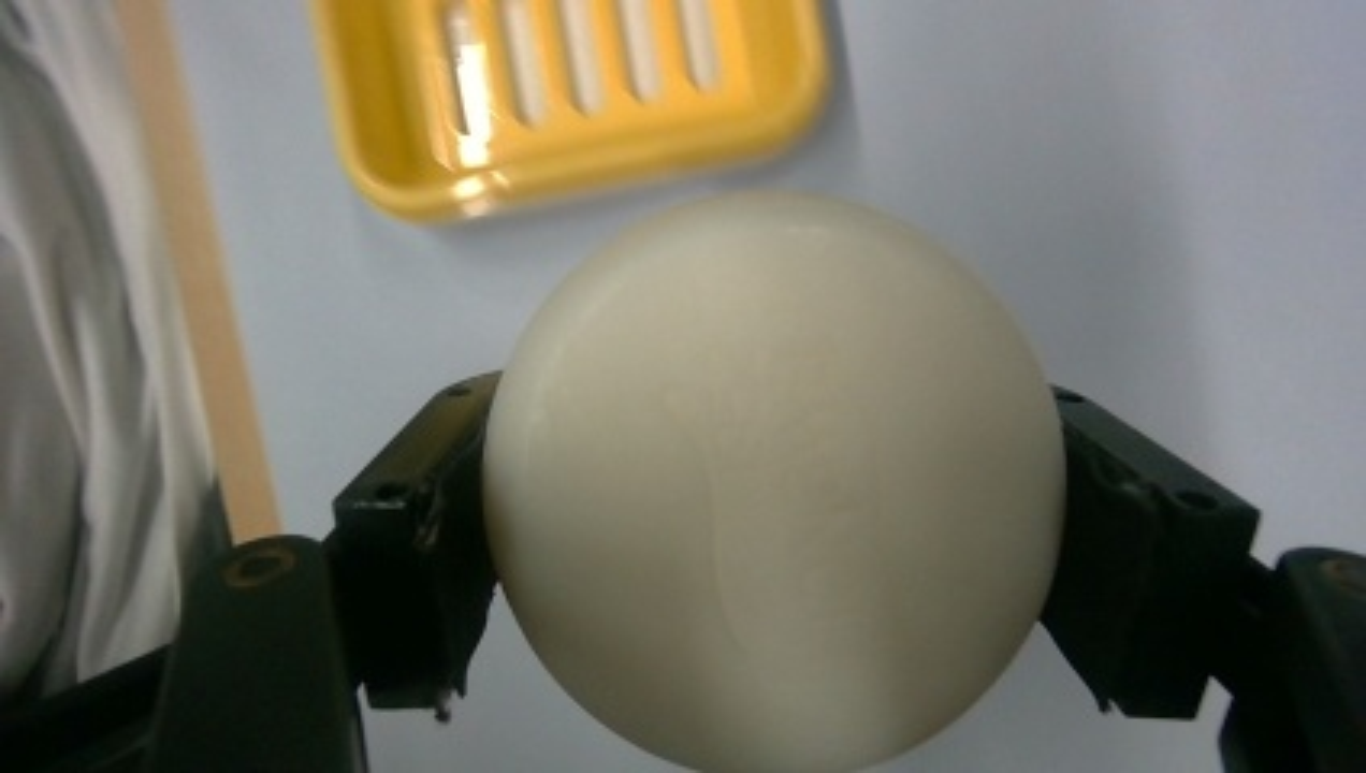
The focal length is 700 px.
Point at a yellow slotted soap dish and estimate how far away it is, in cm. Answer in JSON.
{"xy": [565, 98], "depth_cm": 20.6}
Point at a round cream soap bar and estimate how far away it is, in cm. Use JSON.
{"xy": [774, 484], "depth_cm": 7.0}
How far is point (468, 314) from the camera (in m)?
0.221
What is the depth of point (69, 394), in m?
0.259
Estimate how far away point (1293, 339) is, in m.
0.204
